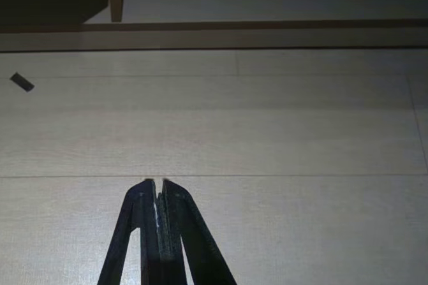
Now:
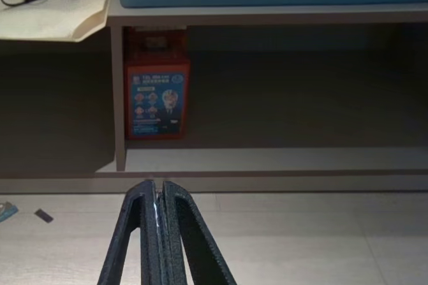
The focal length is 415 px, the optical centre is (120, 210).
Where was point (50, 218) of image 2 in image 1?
[30, 85]
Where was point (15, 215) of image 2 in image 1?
out of view
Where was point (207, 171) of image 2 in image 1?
[230, 21]
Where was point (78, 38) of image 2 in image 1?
out of view
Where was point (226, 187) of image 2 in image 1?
[251, 42]
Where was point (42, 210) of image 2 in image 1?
[19, 75]
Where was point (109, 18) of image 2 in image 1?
out of view
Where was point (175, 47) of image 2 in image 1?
out of view
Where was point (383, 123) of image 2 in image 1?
out of view
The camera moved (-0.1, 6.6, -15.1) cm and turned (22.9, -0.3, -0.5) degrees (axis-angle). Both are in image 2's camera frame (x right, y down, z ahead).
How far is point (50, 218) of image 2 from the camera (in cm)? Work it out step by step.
In image 1: (30, 85)
Lens distortion: small
Without the rotation = (30, 85) rotated by (-22.9, 0.3, 0.5) degrees = (36, 254)
Shift in y = 254 - 218 = 36 px
Pixels from centre = 254 - 210 = 44 px
Depth = (focal length * move down - pixels from centre * move ahead) / shift = (415 * 6.6 - 44 * (-15.1)) / 36 = (2739 - (-664.4)) / 36 = 3403.4 / 36 = 94.5 cm
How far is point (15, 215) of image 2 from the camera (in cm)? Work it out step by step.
In image 1: out of view, so can't triangulate
Estimated depth ≈ 94.9 cm
